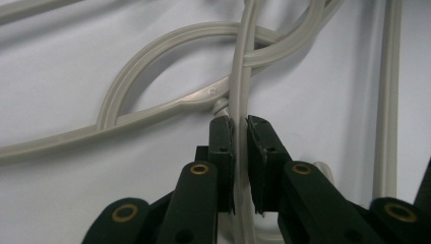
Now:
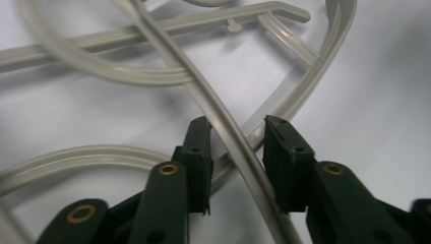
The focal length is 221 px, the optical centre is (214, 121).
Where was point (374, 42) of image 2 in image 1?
out of view
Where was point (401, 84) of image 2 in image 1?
out of view
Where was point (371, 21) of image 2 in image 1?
out of view
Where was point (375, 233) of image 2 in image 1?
on the gripper
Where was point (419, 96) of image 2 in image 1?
out of view
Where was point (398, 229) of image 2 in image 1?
on the gripper
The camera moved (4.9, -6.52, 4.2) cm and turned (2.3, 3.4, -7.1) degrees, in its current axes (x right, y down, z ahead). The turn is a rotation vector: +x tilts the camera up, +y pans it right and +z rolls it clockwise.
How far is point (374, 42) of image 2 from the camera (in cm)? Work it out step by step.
Match in image 1: out of view, so can't triangulate
Estimated depth ≈ 16.9 cm
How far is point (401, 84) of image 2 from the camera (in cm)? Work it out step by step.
Match in image 1: out of view, so can't triangulate
Estimated depth ≈ 15.8 cm
